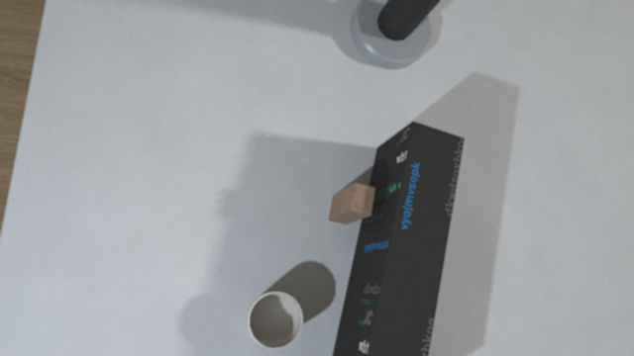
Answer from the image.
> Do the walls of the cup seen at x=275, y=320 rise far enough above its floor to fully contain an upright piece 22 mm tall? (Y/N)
Y.
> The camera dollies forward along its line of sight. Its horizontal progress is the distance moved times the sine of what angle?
About 18°.
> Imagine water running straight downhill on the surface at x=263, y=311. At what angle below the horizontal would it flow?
About 0°.
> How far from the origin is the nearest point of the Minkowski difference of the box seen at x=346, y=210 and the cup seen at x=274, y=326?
About 84 mm.
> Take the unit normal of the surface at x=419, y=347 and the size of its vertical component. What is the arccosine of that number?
About 0°.
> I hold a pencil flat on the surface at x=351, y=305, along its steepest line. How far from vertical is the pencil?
About 0°.
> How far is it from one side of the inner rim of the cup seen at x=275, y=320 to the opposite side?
About 45 mm.
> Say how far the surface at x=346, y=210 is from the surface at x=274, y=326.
About 127 mm.
